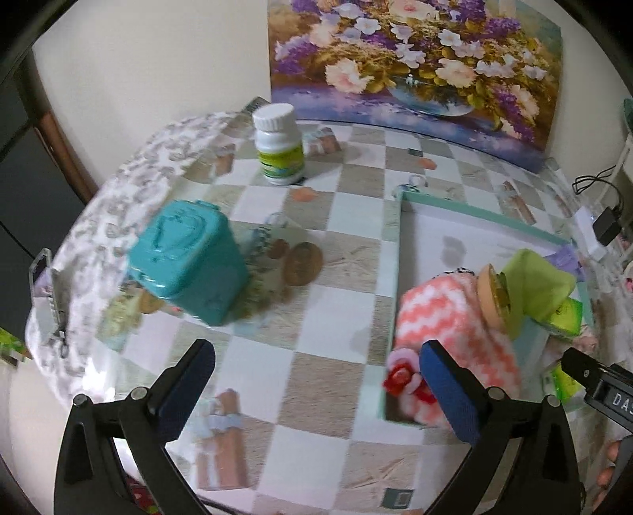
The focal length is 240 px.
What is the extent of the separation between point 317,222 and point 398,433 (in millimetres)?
230

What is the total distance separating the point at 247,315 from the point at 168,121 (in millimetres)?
723

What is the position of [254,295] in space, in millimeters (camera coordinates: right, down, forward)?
(-60, 23, 231)

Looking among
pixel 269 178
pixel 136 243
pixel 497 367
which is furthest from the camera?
pixel 269 178

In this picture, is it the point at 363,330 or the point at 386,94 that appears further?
the point at 386,94

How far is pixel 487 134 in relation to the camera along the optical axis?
12.86 inches

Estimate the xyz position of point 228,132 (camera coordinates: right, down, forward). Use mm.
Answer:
(-167, -268, 388)

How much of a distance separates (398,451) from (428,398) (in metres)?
0.058

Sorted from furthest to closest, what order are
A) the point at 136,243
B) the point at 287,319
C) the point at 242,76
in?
1. the point at 242,76
2. the point at 287,319
3. the point at 136,243

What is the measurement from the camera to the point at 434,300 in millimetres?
157

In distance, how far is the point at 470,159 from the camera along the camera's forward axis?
33.5 centimetres

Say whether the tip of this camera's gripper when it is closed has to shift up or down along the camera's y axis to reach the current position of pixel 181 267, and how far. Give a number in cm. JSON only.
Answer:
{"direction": "up", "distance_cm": 3.8}

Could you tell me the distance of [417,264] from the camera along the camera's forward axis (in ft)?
0.767

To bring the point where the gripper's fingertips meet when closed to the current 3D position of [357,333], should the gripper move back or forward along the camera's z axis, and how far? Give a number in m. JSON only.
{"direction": "forward", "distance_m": 0.076}

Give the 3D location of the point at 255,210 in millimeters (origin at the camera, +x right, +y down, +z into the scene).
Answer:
(-75, -77, 290)

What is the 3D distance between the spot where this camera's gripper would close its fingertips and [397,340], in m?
0.078

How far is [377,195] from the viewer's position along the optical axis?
29.2 centimetres

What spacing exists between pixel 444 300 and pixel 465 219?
0.533 feet

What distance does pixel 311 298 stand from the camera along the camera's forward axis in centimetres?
22.6

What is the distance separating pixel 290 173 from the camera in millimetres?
294

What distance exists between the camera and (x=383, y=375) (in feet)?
0.606

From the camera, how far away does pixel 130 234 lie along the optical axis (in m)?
0.292

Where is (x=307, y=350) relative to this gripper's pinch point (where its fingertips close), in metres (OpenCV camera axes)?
(-0.007, 0.032, 0.071)

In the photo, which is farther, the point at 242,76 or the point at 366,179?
the point at 242,76

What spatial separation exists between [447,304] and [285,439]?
162mm

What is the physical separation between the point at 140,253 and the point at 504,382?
0.983 ft

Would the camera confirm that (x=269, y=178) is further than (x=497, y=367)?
Yes
